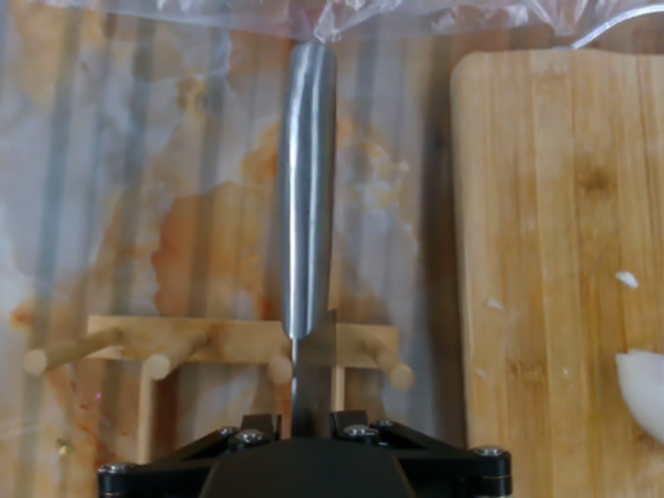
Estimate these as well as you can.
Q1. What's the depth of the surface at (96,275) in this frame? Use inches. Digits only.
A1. 13

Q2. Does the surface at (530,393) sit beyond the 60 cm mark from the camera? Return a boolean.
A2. false

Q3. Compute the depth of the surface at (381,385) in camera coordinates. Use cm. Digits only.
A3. 33

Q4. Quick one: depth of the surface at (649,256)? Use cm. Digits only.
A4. 32

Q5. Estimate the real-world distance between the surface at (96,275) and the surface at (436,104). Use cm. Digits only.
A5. 20

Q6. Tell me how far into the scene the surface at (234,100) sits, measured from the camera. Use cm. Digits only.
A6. 34

